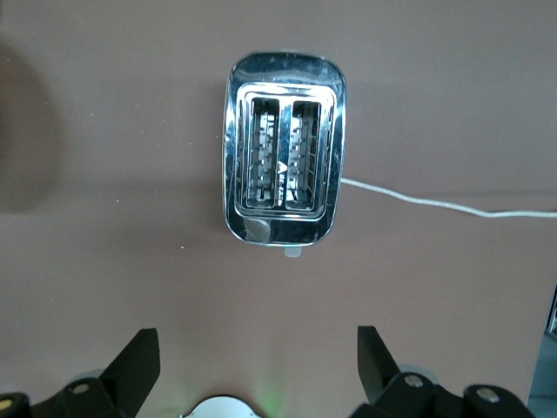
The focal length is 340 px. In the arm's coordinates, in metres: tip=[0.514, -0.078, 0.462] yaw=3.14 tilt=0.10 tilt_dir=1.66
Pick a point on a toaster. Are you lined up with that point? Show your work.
Toaster: at (283, 148)
Going straight down, the gripper lands at: (268, 210)
Error right in the image ≈ 0.021 m
Error up in the image ≈ 0.080 m
Image right, in the arm's axes = (cos(yaw), sin(yaw)) = (cos(3.14), sin(3.14)) = (-1.000, 0.002)
Image up, in the arm's axes = (-sin(yaw), cos(yaw)) = (-0.002, -1.000)
Move = error right × image right + error up × image up = 0.021 × (-1.000, 0.002) + 0.080 × (-0.002, -1.000) = (-0.021, -0.080) m
Target = tip + move = (0.514, -0.078) + (-0.021, -0.080) = (0.493, -0.158) m
Length of the move = √((-0.021)² + (-0.080)²) = 0.083 m
Lined up (within 0.02 m)? 0.083 ≥ 0.02, so no
